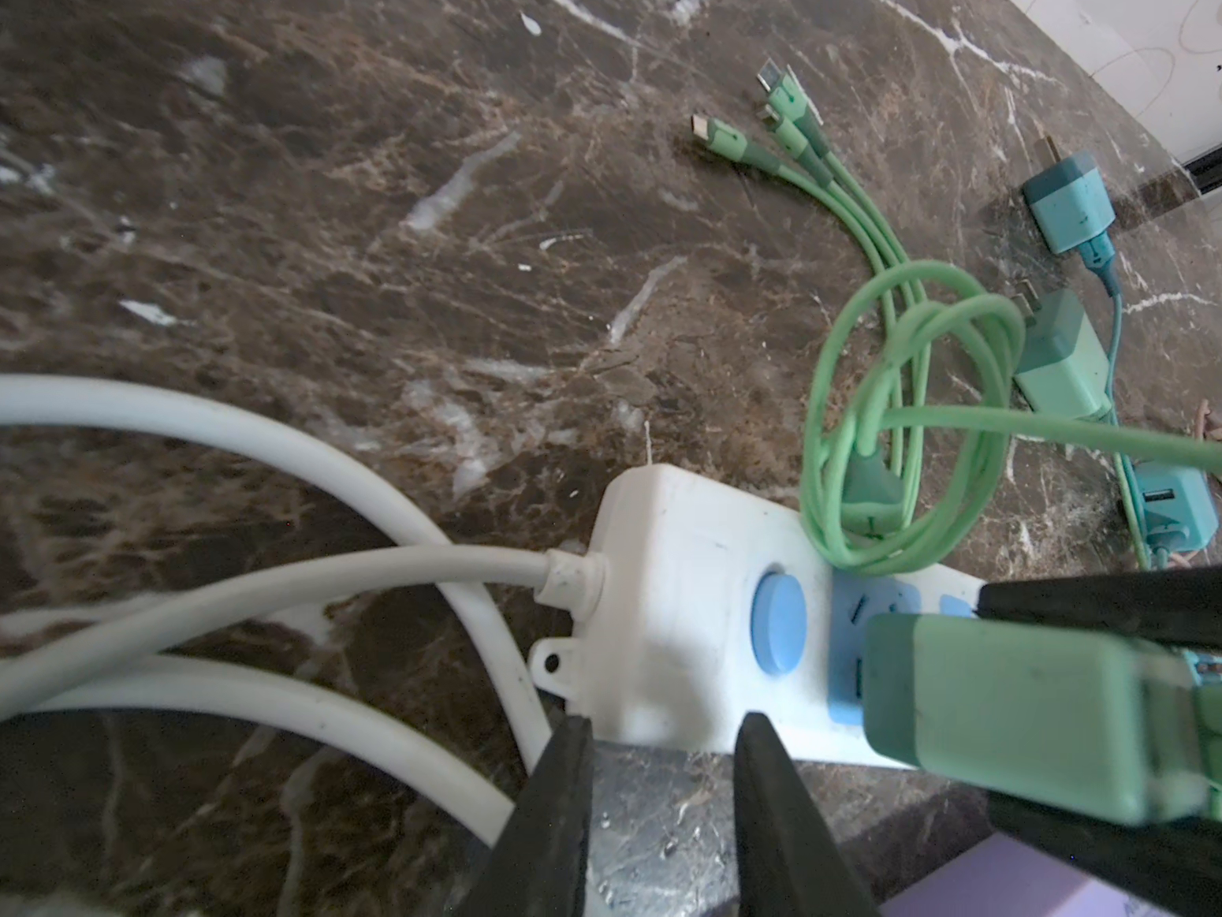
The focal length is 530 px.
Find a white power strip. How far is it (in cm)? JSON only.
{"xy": [655, 669], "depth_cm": 10.0}
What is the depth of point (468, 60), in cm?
14.0
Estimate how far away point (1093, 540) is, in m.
0.268
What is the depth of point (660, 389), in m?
0.150
